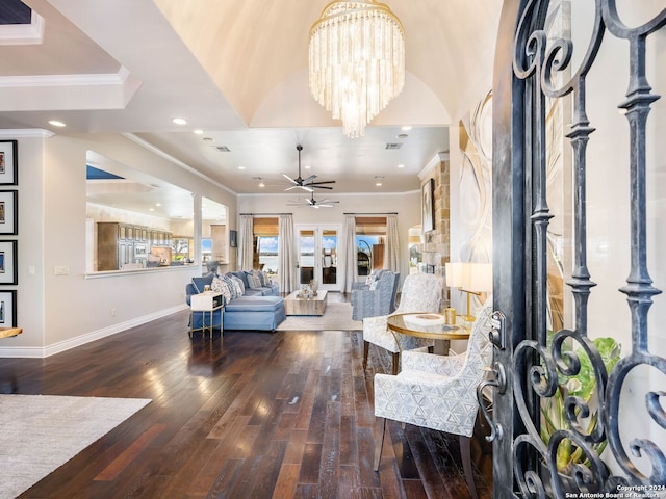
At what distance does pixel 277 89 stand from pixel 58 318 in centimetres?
417

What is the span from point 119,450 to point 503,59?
9.90ft

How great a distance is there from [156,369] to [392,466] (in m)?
2.94

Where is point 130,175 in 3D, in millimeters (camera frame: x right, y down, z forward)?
(-3616, -1329, 5879)

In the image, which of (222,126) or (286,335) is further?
(286,335)

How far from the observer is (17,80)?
3.59 m

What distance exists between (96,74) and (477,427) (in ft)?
16.5

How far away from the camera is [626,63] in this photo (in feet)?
2.80

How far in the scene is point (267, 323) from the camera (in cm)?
548

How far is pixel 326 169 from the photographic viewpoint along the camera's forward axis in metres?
7.66

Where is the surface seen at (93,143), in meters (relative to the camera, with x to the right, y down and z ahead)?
(-3.47, -1.53, 4.77)

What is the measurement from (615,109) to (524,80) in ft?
0.91

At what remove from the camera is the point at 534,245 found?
0.82 metres

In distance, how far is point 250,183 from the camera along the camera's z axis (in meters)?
8.99

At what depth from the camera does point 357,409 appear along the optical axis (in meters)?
2.81

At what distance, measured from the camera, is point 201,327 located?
17.9ft

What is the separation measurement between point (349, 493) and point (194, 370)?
8.35ft

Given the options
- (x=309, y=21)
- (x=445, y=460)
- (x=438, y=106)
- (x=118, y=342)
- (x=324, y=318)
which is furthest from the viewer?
(x=324, y=318)

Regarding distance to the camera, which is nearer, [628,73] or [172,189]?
[628,73]

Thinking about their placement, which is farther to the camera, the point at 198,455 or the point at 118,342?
the point at 118,342

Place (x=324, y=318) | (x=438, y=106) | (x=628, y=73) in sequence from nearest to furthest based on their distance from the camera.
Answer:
(x=628, y=73)
(x=438, y=106)
(x=324, y=318)

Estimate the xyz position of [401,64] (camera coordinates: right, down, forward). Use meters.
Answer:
(0.53, -1.44, 2.56)

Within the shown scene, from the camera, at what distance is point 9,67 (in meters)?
3.38
